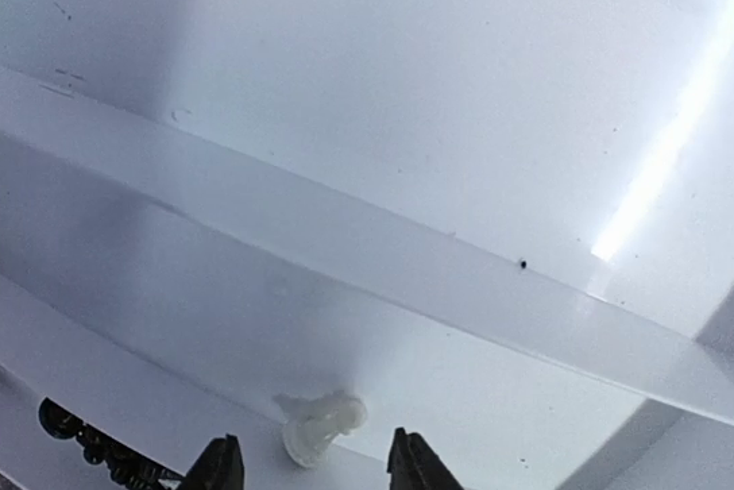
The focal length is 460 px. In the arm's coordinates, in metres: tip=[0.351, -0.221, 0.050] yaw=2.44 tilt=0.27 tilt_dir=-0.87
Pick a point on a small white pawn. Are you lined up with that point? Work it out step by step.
Small white pawn: pixel (339, 412)
Going straight down, the gripper lands at: (344, 374)
Gap right in the image ≈ -0.002 m
Gap up in the image ≈ -0.013 m
Image right, in the arm's axes = (cos(yaw), sin(yaw)) = (cos(2.44), sin(2.44)) = (-0.764, 0.645)
Image up, in the arm's axes = (-sin(yaw), cos(yaw)) = (-0.645, -0.764)
Move = gap right * image right + gap up * image up = -0.002 * (-0.764, 0.645) + (-0.013) * (-0.645, -0.764) = (0.010, 0.009) m
Goal = tip + move = (0.351, -0.221) + (0.010, 0.009) = (0.361, -0.212) m
Length of the move = sqrt(0.010^2 + 0.009^2) = 0.013 m
Lined up (within 0.02 m)? 0.013 < 0.02, so yes
